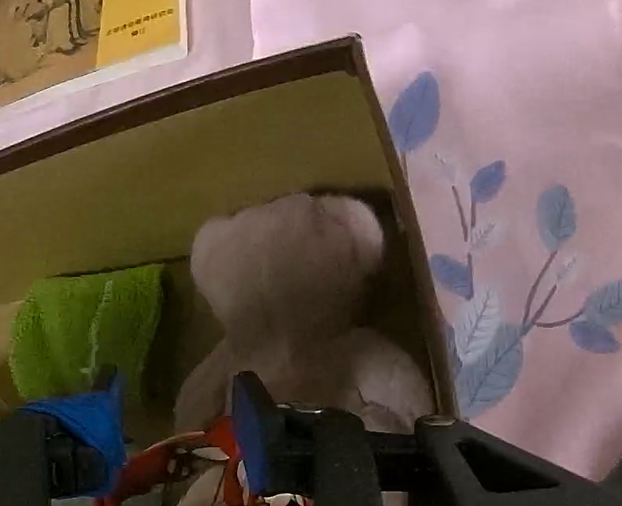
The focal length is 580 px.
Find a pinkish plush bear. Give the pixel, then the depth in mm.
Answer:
(289, 261), 193 mm

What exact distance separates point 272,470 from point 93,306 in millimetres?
163

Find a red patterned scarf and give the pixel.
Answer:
(187, 481)

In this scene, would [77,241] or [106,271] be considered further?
[106,271]

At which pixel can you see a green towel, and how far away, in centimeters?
[85, 331], 22.6 centimeters

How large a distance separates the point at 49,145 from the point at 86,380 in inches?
3.93

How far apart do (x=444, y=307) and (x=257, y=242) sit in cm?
8.6

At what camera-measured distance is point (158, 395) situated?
0.238 metres

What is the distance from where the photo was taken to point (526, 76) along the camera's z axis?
0.258 m

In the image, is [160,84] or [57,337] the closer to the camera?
[57,337]

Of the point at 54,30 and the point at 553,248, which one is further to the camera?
the point at 54,30

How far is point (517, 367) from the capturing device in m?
0.218

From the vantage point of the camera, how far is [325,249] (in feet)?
0.635

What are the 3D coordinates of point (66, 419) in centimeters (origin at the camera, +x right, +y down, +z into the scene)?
(-4.2, 3.0, 9.3)

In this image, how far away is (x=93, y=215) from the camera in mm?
216

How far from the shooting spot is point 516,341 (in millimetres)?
222

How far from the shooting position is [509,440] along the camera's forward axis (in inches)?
8.23

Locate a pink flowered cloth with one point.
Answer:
[541,39]

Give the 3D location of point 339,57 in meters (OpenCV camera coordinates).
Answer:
(0.010, -0.055, 0.160)

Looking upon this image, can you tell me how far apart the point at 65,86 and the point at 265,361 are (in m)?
0.222

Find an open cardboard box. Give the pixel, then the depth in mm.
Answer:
(110,120), 171 mm

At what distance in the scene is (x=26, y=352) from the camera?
227 mm
